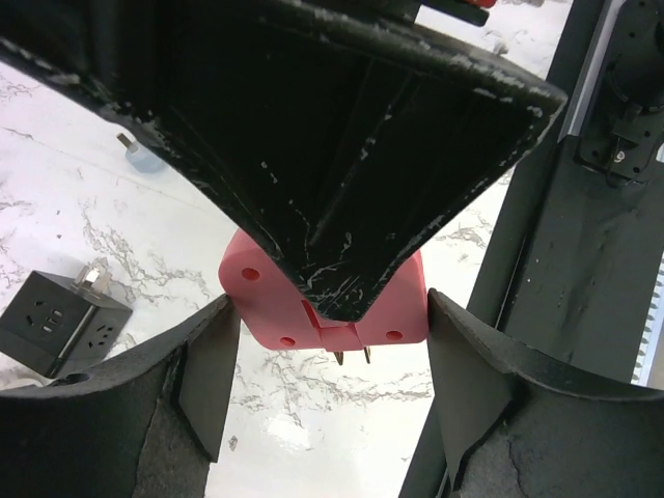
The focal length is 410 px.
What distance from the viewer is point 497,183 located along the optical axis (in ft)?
1.251

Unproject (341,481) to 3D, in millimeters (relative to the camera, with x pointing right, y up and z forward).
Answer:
(3, -186, 325)

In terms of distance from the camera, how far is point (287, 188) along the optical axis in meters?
0.079

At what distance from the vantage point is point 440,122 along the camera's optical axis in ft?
0.218

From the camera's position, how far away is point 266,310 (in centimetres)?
13.9

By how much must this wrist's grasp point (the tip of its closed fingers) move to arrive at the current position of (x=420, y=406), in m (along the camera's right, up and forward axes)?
(0.070, -0.111, 0.189)

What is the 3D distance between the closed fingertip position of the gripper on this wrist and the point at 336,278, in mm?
49

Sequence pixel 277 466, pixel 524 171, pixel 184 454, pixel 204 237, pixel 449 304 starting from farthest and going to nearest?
pixel 524 171, pixel 204 237, pixel 277 466, pixel 449 304, pixel 184 454

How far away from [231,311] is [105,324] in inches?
9.18

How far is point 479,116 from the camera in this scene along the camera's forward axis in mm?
64

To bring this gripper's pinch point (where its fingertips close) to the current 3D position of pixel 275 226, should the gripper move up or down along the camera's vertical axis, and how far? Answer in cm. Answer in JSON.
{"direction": "up", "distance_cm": 2.4}

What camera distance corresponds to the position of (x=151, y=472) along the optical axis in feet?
0.256

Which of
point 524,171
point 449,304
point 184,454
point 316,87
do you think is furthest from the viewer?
point 524,171

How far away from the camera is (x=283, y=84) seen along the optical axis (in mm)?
62

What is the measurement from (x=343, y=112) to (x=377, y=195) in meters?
0.020

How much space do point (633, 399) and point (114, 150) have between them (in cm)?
42.6

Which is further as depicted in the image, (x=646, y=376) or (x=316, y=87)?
(x=646, y=376)

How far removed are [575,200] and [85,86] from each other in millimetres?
410

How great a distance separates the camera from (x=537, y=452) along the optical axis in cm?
6.6

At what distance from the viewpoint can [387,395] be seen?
13.35 inches

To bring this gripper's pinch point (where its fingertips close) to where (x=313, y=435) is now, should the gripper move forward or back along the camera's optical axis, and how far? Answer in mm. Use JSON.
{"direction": "forward", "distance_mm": 182}

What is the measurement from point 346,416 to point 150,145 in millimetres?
314

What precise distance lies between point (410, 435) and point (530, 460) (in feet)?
0.953

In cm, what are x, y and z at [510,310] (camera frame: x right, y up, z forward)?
(15.1, -5.3, 35.3)

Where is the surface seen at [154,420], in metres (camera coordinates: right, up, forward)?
(-0.036, -0.033, 0.078)

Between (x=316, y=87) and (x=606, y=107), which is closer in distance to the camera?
(x=316, y=87)
